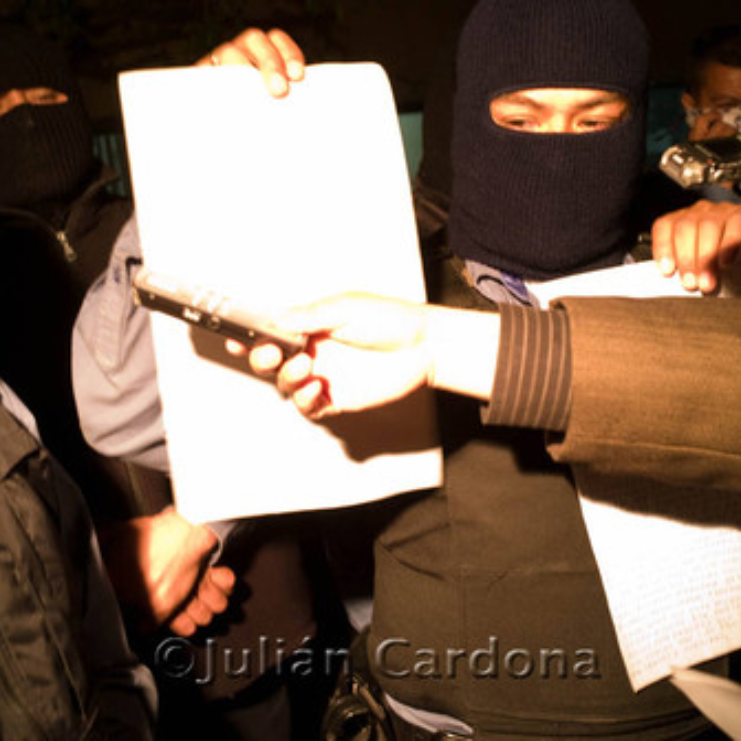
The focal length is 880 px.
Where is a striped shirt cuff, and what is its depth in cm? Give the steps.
Pixel: (532, 371)
Opposite edges: (528, 426), (534, 309)
Apparent size = sqrt((534 - 528)^2 + (426 - 309)^2) = 117 px
Real size: about 7.0 cm
Depth = focal length * real size / apparent size = 880 * 7.0 / 117 = 52.6 cm
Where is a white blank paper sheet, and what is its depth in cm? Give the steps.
Pixel: (274, 254)
Opposite edges: (252, 69), (296, 510)
Apparent size = sqrt((296 - 252)^2 + (510 - 69)^2) = 443 px
Real size: about 30.6 cm
Depth = focal length * real size / apparent size = 880 * 30.6 / 443 = 60.8 cm
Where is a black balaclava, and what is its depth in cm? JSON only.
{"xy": [25, 131], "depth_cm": 119.3}
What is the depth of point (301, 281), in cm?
60.2
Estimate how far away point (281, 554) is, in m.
1.015
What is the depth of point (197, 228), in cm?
58.5
